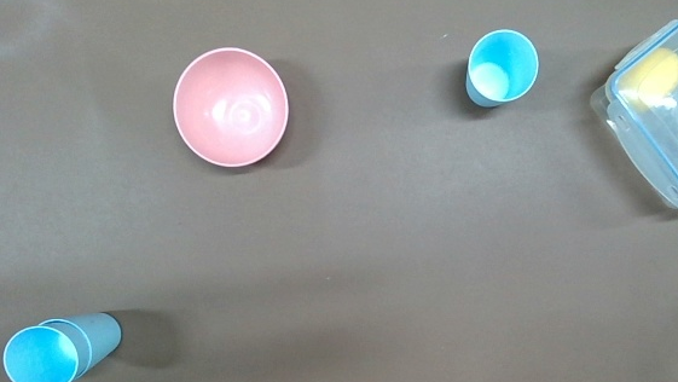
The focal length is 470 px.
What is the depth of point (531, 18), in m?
0.577
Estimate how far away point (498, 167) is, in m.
0.598
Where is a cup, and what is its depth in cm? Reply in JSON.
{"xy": [503, 64], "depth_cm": 56.9}
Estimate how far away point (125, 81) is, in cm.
58.8
